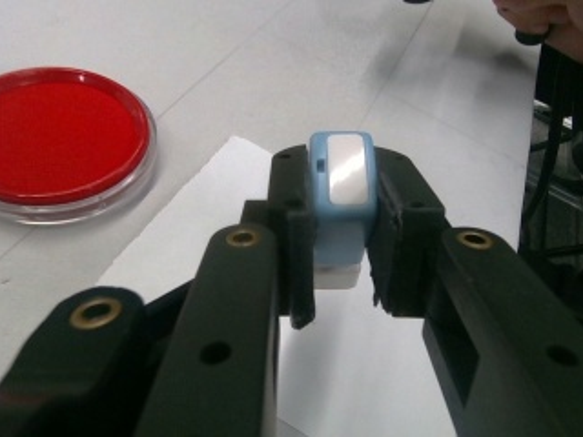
(1) What is the depth value of the small blue-and-white plastic stamp at x=339, y=188?
(a) 39.5 centimeters (b) 4.2 centimeters (c) 18.7 centimeters (d) 8.8 centimeters
Solution: d
(2) What is the depth value of the point at x=46, y=284?
(a) 24.5 centimeters (b) 14.9 centimeters (c) 40.1 centimeters (d) 65.7 centimeters
Solution: b
(3) What is the depth value of the point at x=503, y=79?
(a) 6.3 centimeters (b) 13.8 centimeters (c) 30.2 centimeters
Solution: c
(4) What is the depth value of the point at x=419, y=111?
(a) 12.1 centimeters (b) 54.3 centimeters (c) 5.7 centimeters (d) 25.6 centimeters
Solution: d
(5) What is the depth value of the point at x=330, y=95?
(a) 36.4 centimeters (b) 24.5 centimeters
Solution: b
(6) What is the depth value of the point at x=325, y=297?
(a) 9.3 centimeters (b) 17.0 centimeters (c) 5.0 centimeters (d) 2.7 centimeters
Solution: b
